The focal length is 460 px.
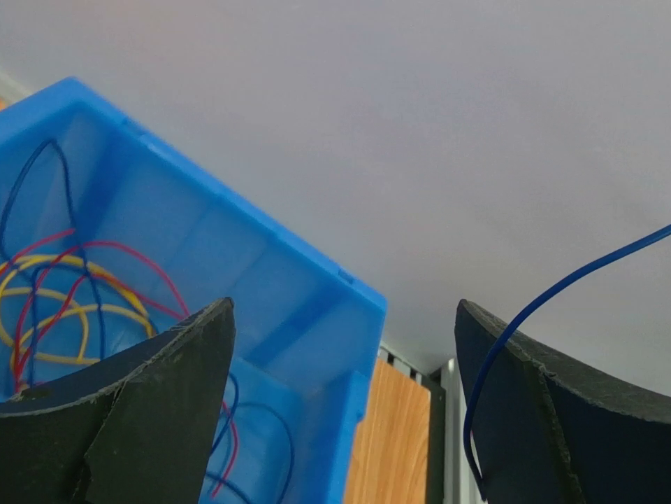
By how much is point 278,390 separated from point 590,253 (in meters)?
0.284

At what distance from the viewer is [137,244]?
0.907ft

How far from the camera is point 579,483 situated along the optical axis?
6.9cm

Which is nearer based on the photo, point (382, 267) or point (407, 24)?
point (407, 24)

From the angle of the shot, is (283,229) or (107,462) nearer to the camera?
(107,462)

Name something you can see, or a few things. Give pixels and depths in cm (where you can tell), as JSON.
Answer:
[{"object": "cables", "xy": [24, 352]}, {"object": "bin", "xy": [240, 241], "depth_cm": 25.9}]

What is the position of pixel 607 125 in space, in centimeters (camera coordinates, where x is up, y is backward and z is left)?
(9.0, -31.8, -19.5)

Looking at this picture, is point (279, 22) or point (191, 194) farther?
point (279, 22)

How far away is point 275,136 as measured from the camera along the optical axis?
37.7 centimetres

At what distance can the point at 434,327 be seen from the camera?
0.471 meters

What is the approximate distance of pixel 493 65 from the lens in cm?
31.0

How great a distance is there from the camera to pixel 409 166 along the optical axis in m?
0.369

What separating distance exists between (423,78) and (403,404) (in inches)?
10.30

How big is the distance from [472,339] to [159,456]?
8.5 cm

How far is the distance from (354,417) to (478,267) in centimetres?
20.3

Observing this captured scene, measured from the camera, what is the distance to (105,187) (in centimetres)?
25.4

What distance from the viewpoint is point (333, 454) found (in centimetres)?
25.7

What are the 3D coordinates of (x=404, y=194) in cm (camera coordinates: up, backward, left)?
(4.9, -38.5, -5.9)
